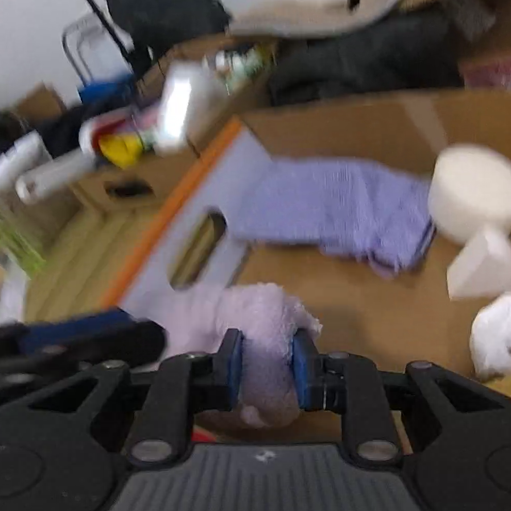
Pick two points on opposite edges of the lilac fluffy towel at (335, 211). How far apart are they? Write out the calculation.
Physical size ≈ 6.4 cm
Endpoints: (326, 254), (348, 158)
Size in pixels = sqrt((348 - 326)^2 + (254 - 158)^2) = 98 px
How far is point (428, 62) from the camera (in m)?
0.258
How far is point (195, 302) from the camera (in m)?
0.152
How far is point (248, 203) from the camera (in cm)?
27.7
